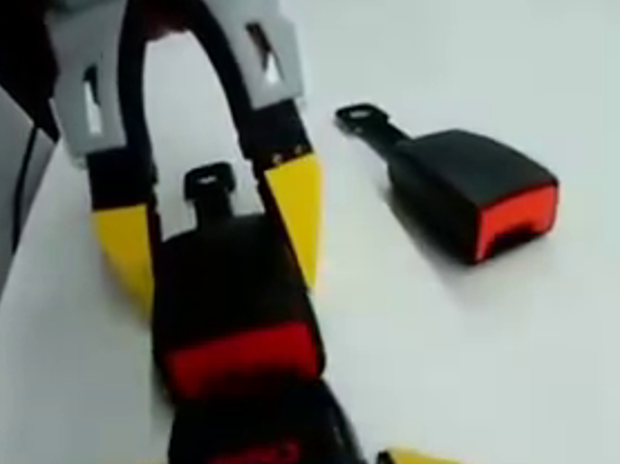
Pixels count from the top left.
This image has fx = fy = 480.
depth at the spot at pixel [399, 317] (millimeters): 168
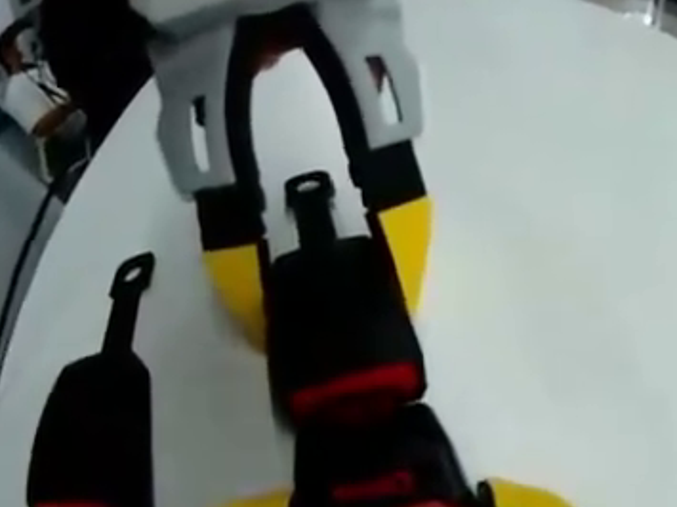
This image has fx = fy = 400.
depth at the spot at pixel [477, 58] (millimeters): 416
